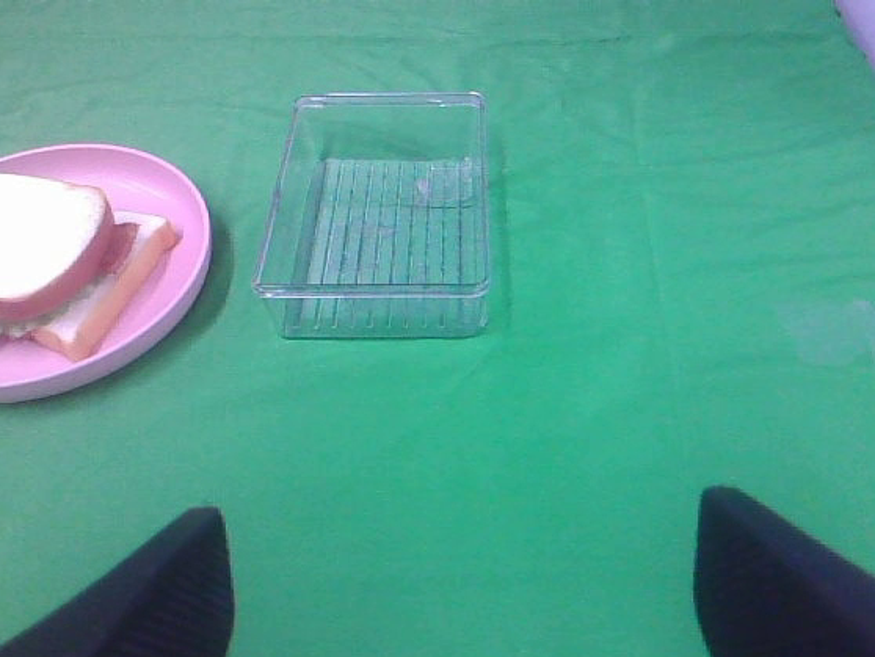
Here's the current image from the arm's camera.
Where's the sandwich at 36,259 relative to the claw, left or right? Left.
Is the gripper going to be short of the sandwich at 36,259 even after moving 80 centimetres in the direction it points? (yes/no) No.
